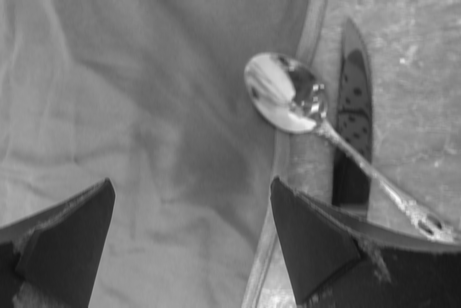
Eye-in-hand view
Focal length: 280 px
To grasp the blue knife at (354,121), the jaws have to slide right.
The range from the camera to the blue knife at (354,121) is six inches.
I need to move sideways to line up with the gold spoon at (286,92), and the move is two inches right.
